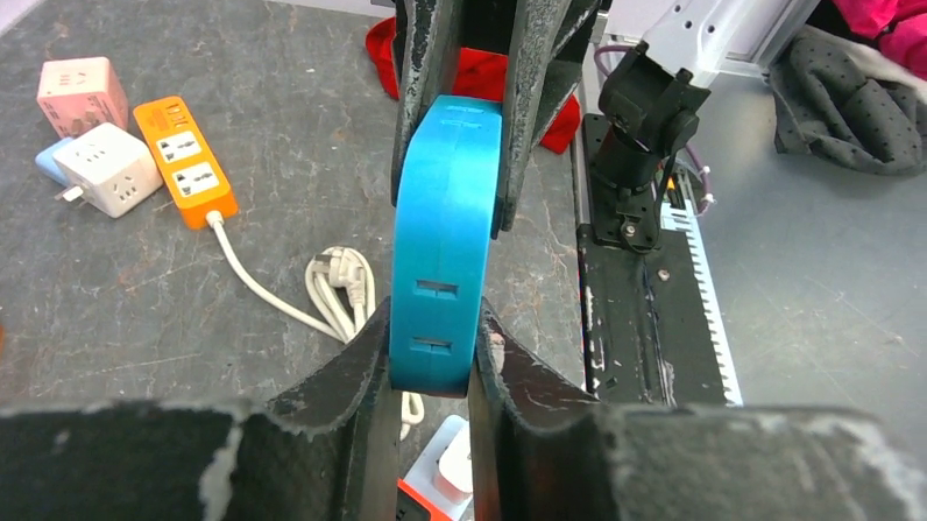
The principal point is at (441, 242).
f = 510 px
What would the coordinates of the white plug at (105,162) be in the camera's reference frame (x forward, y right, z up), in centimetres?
(43.5, -29.3, 7.0)
